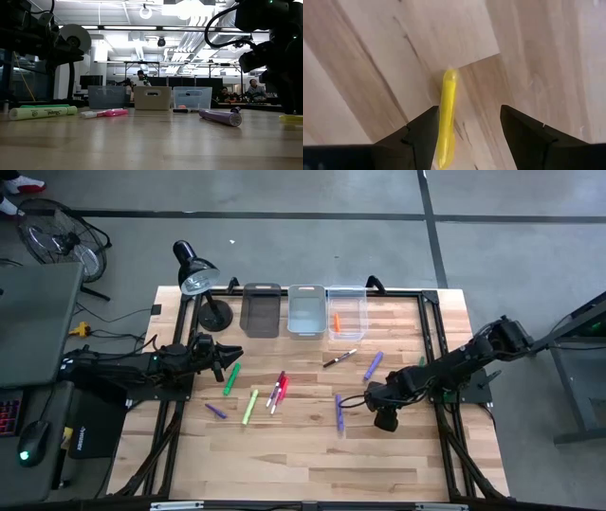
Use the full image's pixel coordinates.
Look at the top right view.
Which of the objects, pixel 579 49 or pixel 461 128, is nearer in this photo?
pixel 579 49

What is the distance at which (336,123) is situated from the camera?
0.152 meters

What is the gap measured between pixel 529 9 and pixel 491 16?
0.027 meters

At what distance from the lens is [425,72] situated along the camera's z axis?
0.128 meters

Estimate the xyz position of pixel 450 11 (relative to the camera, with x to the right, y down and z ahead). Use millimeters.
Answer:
(-5, -53, 110)

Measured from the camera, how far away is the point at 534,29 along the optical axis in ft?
0.367

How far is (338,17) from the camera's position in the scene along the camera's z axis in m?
0.116

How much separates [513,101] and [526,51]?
43 millimetres

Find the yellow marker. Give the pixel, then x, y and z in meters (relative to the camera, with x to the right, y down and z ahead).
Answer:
[447, 117], at (-0.008, 0.027, 0.127)

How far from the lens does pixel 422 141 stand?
0.230 feet

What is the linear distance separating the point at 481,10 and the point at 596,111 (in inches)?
5.18

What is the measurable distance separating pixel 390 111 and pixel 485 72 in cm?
9.4

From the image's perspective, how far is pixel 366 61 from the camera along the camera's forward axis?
0.127 metres

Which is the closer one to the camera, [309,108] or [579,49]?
[579,49]

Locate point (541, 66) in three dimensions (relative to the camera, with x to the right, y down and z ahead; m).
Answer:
(0.067, -0.015, 0.122)

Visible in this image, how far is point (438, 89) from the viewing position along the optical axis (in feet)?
0.435

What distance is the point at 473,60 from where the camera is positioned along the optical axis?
0.400ft
